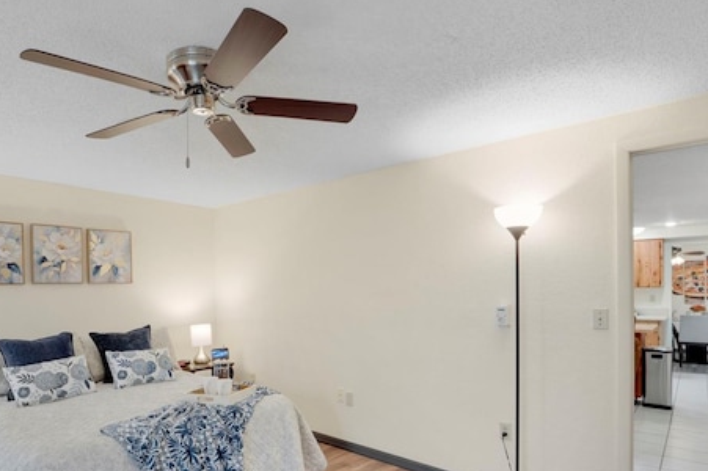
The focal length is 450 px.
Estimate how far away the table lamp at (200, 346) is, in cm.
453.9
